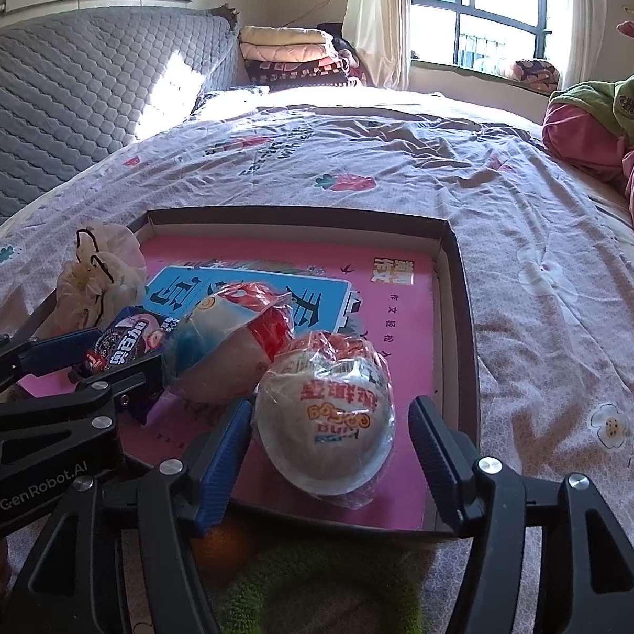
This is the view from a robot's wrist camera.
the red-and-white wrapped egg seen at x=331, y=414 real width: 1.9 inches
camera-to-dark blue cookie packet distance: 6.1 inches
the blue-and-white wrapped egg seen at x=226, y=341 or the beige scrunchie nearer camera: the blue-and-white wrapped egg
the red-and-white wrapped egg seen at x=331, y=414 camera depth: 3.7 inches
